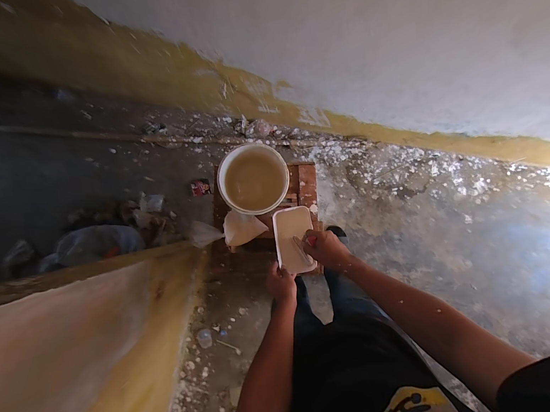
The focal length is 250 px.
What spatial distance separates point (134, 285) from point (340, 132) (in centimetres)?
115.1

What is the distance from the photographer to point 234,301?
52.74 inches

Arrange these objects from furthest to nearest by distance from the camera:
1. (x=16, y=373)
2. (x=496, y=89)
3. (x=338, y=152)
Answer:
(x=338, y=152)
(x=496, y=89)
(x=16, y=373)

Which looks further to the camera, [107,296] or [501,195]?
[501,195]

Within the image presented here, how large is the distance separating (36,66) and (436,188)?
2181 mm

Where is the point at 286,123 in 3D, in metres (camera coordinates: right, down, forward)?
(0.062, -0.442, 1.325)

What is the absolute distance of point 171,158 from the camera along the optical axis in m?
1.403

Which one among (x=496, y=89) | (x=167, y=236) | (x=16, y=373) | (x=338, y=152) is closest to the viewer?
(x=16, y=373)

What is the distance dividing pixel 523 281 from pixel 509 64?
1.189 metres

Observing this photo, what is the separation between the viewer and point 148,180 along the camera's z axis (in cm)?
140.0

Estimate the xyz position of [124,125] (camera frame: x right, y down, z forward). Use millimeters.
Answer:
(-811, -436, 1335)

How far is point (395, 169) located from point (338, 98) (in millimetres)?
578

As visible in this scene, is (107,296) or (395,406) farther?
(107,296)

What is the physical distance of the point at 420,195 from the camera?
4.377 feet

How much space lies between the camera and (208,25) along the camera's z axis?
2.395 ft

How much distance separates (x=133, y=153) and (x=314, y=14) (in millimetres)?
1183

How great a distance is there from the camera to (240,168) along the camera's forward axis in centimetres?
76.2

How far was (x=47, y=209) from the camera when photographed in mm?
1287

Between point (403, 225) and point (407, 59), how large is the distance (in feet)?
2.874

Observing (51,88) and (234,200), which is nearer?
(234,200)

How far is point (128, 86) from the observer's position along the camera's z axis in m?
1.207

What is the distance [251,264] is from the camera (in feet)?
2.754

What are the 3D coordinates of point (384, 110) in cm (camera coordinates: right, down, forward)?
(44.9, -39.1, 101.9)
